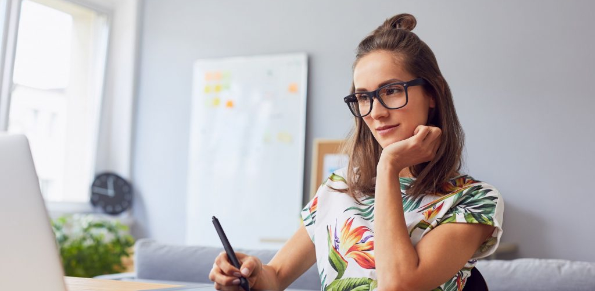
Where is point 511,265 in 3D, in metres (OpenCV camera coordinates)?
(0.63, 0.36, 1.75)

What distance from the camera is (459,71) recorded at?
12.9ft

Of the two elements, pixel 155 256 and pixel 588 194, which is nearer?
pixel 155 256

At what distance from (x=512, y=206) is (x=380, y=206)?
2930 millimetres

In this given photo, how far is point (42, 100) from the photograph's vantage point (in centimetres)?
473

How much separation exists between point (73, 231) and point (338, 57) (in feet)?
7.64

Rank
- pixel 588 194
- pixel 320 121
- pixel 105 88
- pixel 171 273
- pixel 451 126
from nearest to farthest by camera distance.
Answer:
1. pixel 451 126
2. pixel 171 273
3. pixel 588 194
4. pixel 320 121
5. pixel 105 88

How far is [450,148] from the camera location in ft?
4.00

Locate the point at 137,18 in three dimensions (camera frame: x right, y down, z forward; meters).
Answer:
(-1.41, -1.12, 5.21)

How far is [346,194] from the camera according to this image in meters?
1.28

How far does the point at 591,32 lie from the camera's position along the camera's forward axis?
11.8 feet

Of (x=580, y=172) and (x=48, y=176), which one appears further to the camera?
(x=48, y=176)

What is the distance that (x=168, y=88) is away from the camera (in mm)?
5047

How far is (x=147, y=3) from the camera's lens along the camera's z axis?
17.2ft

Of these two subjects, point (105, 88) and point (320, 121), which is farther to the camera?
point (105, 88)

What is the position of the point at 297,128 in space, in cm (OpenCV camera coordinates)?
(0, -12, 437)

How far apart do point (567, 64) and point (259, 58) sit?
2.18 m

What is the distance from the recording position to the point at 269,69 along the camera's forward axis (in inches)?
178

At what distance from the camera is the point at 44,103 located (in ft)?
15.6

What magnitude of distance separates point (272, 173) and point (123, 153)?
1.52 metres

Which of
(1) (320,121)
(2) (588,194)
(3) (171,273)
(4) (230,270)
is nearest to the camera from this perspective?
(4) (230,270)

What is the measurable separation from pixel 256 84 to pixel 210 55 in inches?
22.7

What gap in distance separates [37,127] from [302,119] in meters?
2.13
